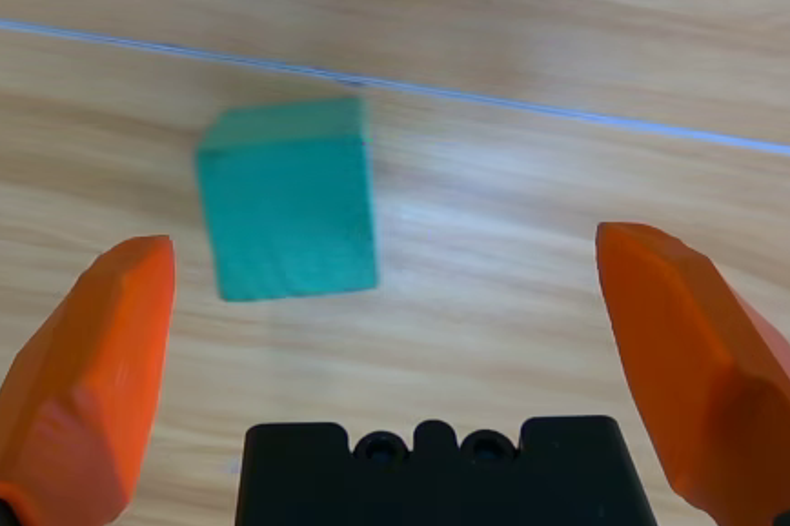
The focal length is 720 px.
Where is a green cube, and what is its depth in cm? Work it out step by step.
Position in the image: (286, 199)
Edges: (203, 209), (371, 192)
Apparent size = sqrt((371 - 203)^2 + (209 - 192)^2) = 169 px
Actual size: about 4.0 cm
Depth = focal length * actual size / apparent size = 720 * 4.0 / 169 = 17.0 cm
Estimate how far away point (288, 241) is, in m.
0.172
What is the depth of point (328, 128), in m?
0.171
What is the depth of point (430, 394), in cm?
23.7
